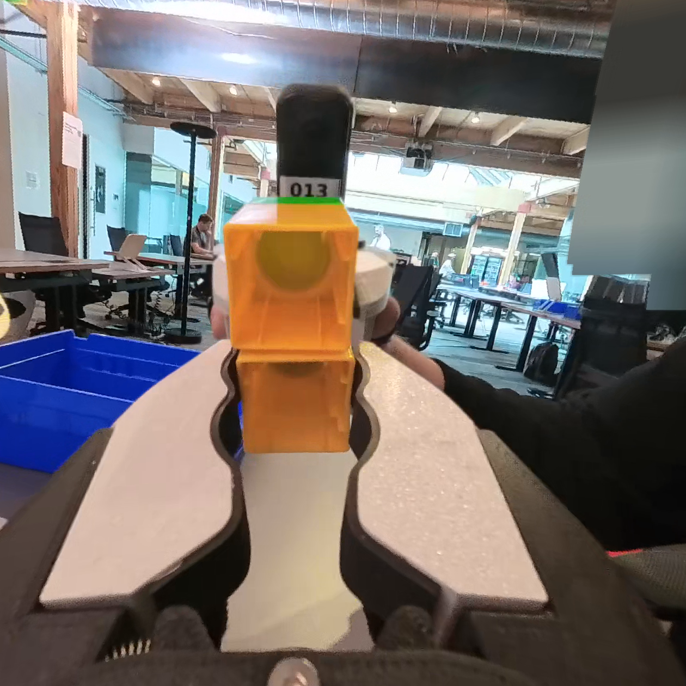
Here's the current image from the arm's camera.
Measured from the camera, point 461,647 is 60 millimeters away.
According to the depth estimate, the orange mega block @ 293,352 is 110 millimeters from the camera.
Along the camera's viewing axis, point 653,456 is 359 millimeters out.
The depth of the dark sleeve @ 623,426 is 376 millimeters.
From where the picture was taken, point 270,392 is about 116 millimeters away.
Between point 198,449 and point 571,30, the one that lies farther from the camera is point 571,30.
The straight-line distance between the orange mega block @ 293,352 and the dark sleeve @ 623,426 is 362 millimeters.
